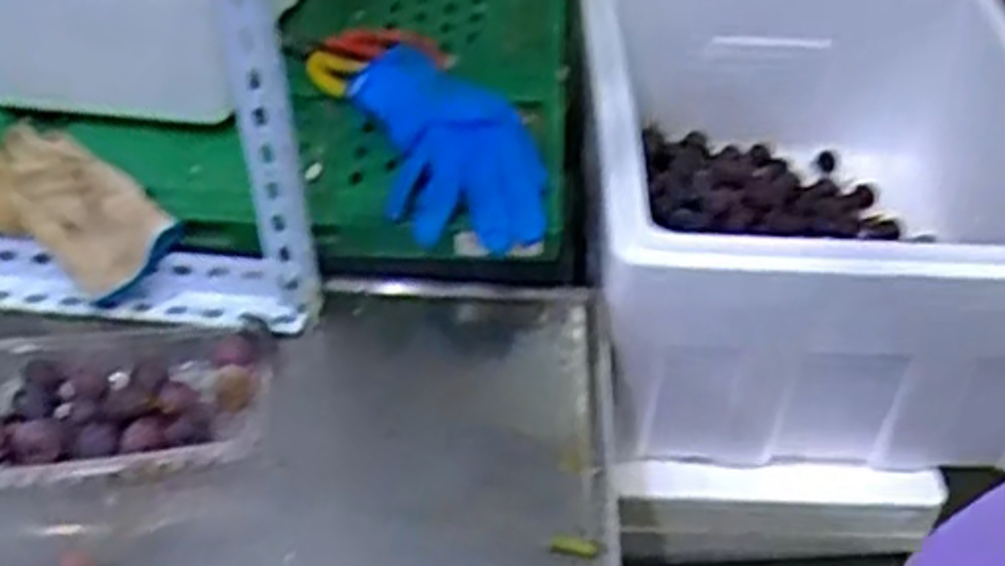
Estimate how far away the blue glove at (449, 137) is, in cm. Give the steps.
Edge pixels: (424, 54), (425, 248)
Real size ≈ 13.8 cm
Size in pixels = √((425 - 424)² + (248 - 54)²) = 194 px
Focal length ≈ 1140 px
Distance = focal length × real size / size in pixels = 1140 × 13.8 / 194 = 81.1 cm
